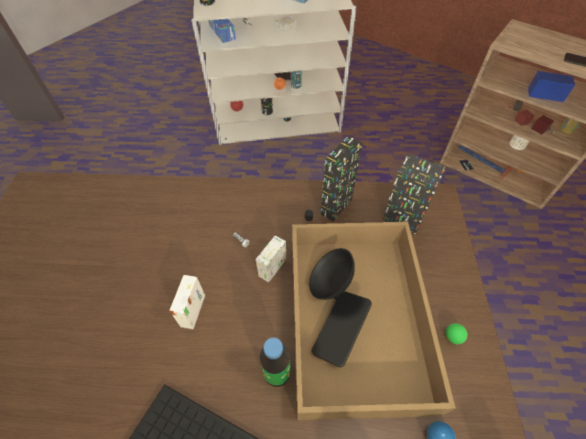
**Which has the lower depth value, the box at pixel (413, 191) or the bottle at pixel (275, 362)?**
bottle

**Taking depth into account, what's the distance between the point at (188, 322) and the bottle at pixel (275, 362), in inches? Leave out the unit.**
9.0

**Find the distance between the point at (6, 358) and the camera. Give it in inches. Leave out the unit.**
29.3

**The point at (188, 322) or the point at (361, 242): which one is nearer the camera?**
point at (188, 322)

**Which is farther from the spot the photo was taken from, the point at (529, 249) or the phone at pixel (341, 328)?**
point at (529, 249)

**Which one is more in the foreground, the point at (347, 183) or the point at (419, 379)?**
point at (419, 379)

**What depth does the camera see the point at (157, 197) at, in inches? Leave out the unit.**
39.0

